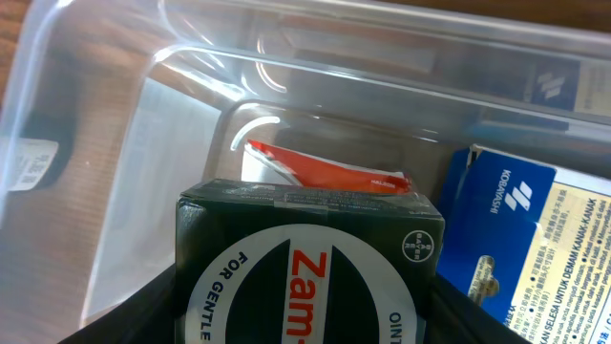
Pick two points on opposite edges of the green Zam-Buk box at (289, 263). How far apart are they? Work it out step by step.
True size ≈ 6.0 cm
Endpoints: (175, 261), (434, 266)
Apparent size = √((434 - 175)² + (266 - 261)²) = 259 px
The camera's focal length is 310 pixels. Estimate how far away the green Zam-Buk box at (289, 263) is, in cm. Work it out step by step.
Depth = focal length · true size / apparent size = 310 · 6.0 / 259 = 7.2 cm
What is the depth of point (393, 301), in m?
0.072
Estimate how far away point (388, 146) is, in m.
0.154
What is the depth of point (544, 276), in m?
0.112
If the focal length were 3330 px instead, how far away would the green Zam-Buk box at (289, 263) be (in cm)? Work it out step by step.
Depth = focal length · true size / apparent size = 3330 · 6.0 / 259 = 77.1 cm
